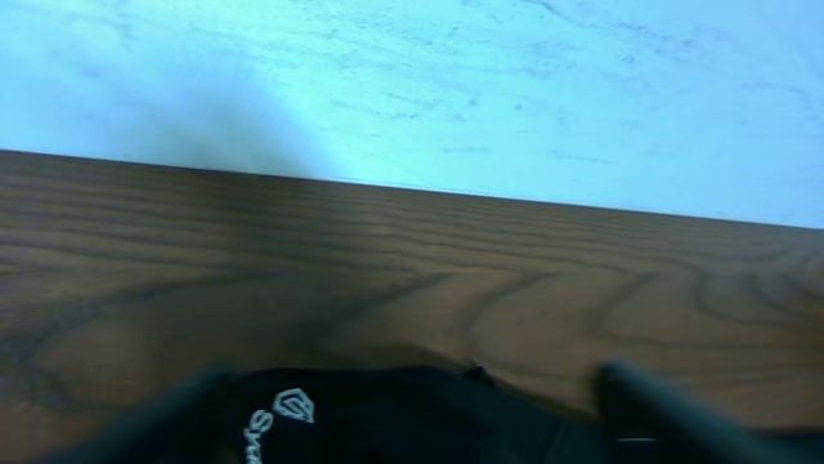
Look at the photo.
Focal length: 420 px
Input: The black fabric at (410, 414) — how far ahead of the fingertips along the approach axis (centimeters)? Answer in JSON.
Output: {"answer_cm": 7.2}
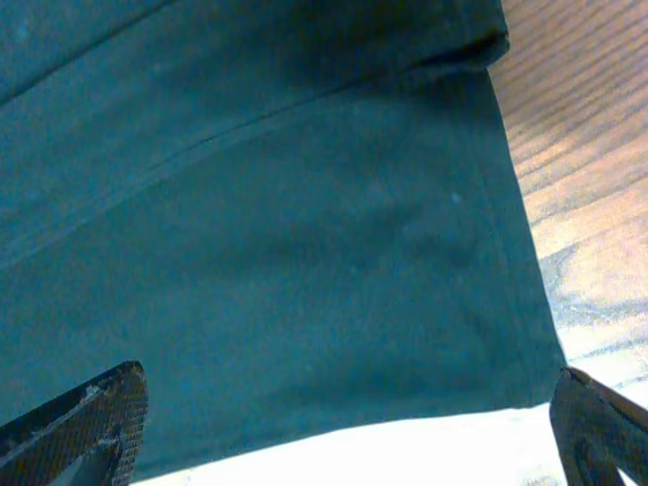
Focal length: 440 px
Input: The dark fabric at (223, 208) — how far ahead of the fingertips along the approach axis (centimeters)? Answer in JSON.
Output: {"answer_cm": 13.5}
